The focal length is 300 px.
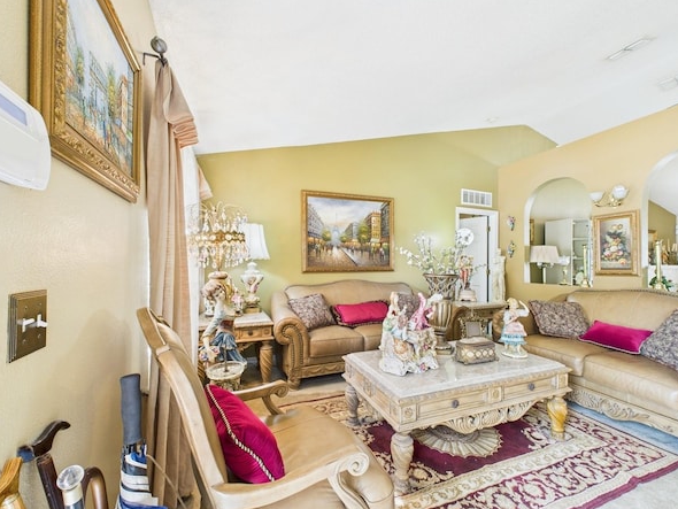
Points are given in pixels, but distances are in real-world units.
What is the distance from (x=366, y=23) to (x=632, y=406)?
319 cm

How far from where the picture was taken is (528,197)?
4633 millimetres

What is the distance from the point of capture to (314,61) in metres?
2.07

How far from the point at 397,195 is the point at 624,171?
2.72m

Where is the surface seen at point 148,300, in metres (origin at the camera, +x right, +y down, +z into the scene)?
(-0.96, 0.23, 1.54)

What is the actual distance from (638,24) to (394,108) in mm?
2070

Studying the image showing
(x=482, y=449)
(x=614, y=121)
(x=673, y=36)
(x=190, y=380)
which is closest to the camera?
(x=190, y=380)

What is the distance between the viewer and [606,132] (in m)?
3.66

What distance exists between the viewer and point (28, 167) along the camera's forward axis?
59 cm

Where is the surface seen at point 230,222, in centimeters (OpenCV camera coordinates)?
(-131, -39, 367)

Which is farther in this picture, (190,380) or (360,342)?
(360,342)

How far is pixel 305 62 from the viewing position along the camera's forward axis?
2.06 metres

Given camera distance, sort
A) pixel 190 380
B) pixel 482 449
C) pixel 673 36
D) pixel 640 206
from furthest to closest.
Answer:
pixel 640 206 → pixel 673 36 → pixel 482 449 → pixel 190 380

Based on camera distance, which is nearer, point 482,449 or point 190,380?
point 190,380

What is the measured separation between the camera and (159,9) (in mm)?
1584

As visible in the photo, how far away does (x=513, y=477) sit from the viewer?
1.75 meters

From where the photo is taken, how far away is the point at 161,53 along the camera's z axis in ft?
4.54

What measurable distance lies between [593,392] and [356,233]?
117 inches

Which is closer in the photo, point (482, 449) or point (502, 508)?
point (502, 508)

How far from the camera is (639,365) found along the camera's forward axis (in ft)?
7.20

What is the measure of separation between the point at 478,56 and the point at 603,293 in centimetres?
273

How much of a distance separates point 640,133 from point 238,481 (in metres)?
4.89

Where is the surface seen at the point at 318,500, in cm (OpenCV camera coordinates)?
(-7, 86, 106)
